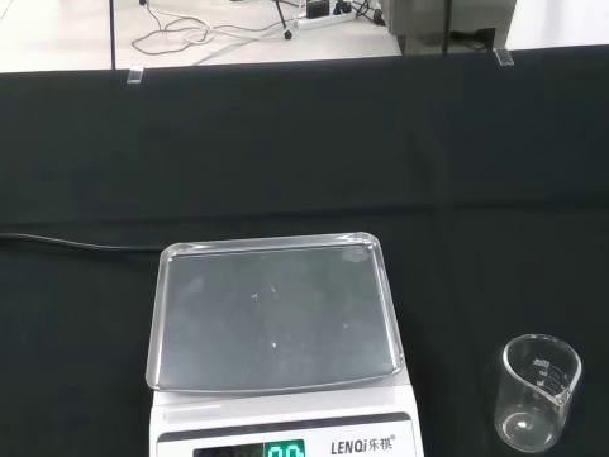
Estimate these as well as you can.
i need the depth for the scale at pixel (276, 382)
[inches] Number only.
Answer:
21.6
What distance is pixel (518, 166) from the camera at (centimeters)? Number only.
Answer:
85.7
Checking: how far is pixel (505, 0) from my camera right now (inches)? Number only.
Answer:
85.8
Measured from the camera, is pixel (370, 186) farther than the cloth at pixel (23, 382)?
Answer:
yes
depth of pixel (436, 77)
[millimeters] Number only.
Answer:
1014
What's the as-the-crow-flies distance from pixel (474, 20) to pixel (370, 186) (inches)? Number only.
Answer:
61.1
